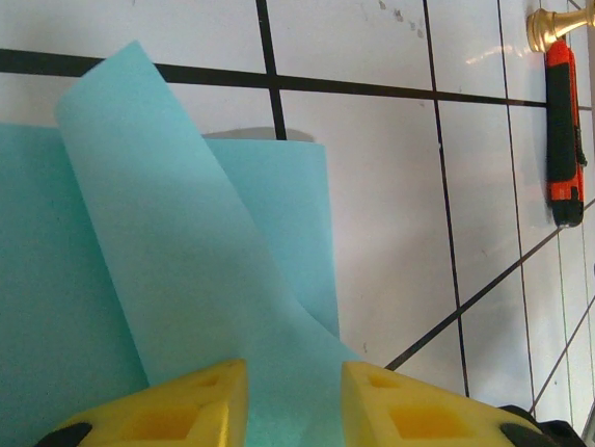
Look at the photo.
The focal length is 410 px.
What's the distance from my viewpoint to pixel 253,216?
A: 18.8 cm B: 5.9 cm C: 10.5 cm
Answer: C
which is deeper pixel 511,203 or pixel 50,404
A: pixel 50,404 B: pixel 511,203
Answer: B
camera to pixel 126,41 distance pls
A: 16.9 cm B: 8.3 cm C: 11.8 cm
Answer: B
